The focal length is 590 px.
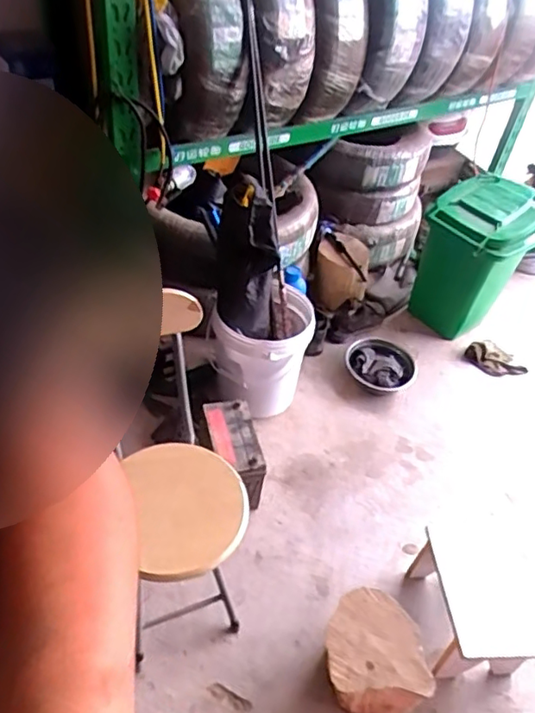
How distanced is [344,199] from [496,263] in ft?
1.972

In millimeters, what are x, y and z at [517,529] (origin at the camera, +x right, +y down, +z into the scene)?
(704, 487, 1666)

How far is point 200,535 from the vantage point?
1.072m

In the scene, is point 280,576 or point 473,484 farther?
point 473,484

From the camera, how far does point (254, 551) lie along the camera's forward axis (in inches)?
59.15

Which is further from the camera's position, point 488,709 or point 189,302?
point 488,709

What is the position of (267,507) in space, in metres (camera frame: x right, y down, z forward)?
(0.001, 0.410, 1.601)

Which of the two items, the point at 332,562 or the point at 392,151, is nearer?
the point at 332,562

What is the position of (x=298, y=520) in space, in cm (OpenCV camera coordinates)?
(8.4, 44.1, 158.1)

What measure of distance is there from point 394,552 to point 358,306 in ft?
2.986

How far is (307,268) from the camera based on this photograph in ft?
7.242

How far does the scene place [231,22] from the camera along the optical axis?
1.410m

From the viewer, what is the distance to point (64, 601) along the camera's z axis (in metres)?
0.244

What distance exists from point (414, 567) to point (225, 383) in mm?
712

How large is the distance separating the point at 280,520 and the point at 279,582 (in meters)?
0.167

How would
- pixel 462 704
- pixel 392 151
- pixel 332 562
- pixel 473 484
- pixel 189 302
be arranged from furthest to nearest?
pixel 392 151 → pixel 473 484 → pixel 332 562 → pixel 462 704 → pixel 189 302

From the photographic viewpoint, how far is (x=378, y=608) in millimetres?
1285

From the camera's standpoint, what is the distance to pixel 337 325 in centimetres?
209.0

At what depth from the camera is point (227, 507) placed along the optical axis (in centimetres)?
112.0

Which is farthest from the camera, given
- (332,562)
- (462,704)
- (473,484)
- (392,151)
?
(392,151)

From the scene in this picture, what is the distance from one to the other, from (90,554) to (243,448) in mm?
1221

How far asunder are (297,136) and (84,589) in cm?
178.4

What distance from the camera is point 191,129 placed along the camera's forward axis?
62.96 inches
